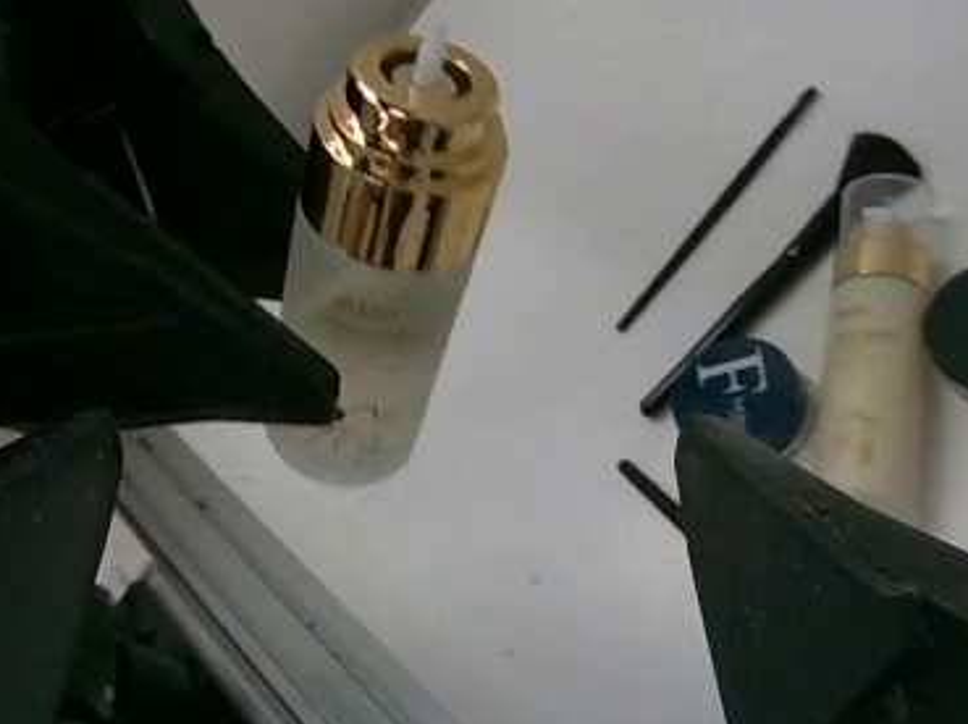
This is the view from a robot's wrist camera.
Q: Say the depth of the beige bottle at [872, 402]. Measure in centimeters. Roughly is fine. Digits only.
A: 44
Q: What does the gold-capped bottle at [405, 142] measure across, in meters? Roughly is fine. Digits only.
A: 0.03
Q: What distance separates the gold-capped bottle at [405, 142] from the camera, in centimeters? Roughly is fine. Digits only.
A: 17
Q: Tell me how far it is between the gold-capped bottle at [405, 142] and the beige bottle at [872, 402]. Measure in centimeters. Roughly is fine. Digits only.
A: 34
